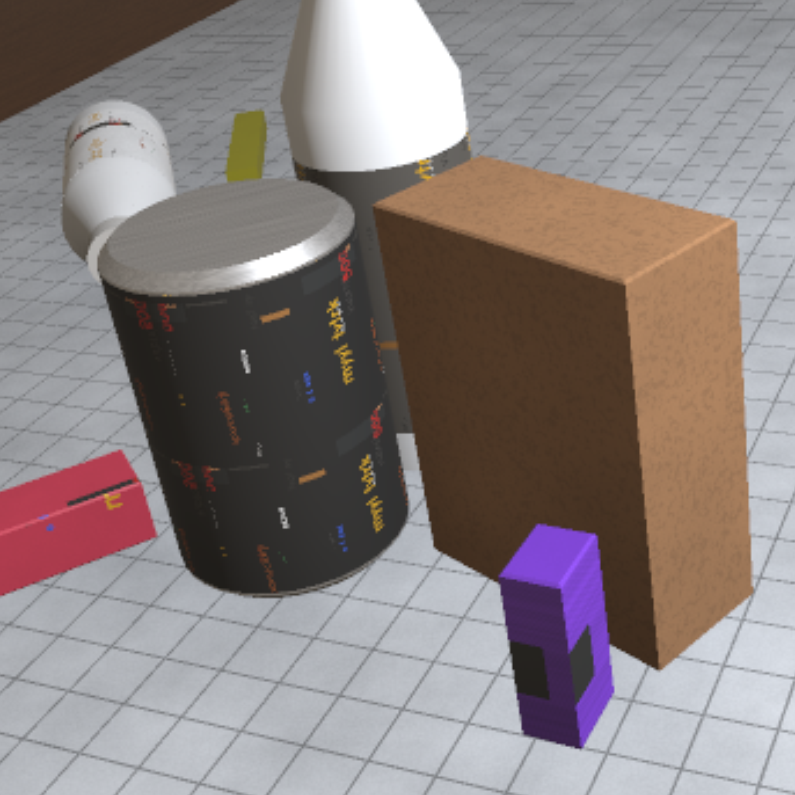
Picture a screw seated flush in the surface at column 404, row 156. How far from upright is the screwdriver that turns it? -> 89 deg.
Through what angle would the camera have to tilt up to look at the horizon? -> 29 deg.
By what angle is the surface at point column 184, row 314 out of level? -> 90 deg.
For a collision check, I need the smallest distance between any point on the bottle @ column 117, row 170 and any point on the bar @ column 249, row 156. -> 2.8 cm.
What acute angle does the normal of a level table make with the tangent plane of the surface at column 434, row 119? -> 0 deg.
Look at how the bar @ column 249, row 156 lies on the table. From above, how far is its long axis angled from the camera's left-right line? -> 87 deg.
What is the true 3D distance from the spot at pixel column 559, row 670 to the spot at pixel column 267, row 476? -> 10.8 cm.
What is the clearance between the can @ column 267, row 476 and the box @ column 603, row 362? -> 1.2 cm.
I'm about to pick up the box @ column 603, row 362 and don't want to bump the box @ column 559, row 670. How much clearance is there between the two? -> 1.3 cm.
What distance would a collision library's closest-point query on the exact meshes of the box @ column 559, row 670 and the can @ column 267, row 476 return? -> 7.9 cm.
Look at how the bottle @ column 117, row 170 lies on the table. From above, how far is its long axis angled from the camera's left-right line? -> 79 deg.
